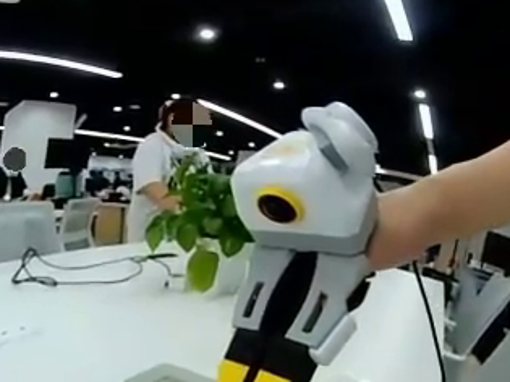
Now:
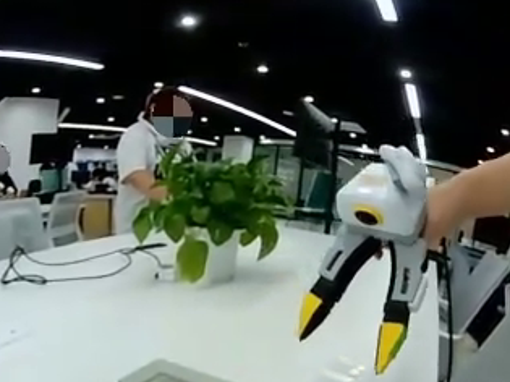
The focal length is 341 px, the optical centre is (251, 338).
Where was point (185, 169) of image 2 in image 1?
[199, 180]
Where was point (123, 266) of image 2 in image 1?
[134, 273]
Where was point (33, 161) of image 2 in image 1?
[48, 165]
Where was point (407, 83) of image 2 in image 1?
[421, 103]
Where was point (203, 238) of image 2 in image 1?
[214, 249]
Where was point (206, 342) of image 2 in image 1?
[213, 350]
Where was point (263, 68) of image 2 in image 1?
[279, 84]
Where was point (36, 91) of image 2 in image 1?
[54, 96]
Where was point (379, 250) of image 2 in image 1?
moved
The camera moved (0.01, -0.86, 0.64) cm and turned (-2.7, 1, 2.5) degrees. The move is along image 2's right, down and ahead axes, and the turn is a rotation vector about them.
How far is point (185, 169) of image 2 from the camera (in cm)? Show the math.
Same point in image 1: (199, 180)
Lens distortion: too large to triangulate
Depth: about 66.8 cm
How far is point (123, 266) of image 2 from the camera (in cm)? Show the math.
Same point in image 1: (134, 273)
Lens distortion: too large to triangulate
Depth: about 82.8 cm
